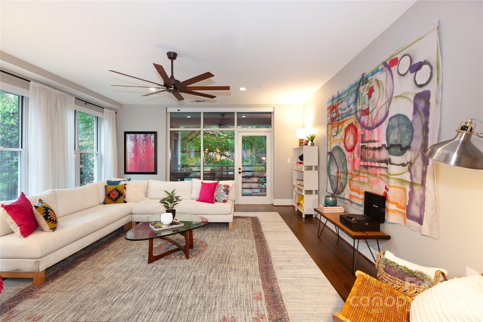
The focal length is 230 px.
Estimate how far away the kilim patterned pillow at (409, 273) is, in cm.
161.0
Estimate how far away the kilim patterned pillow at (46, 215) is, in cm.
253.3
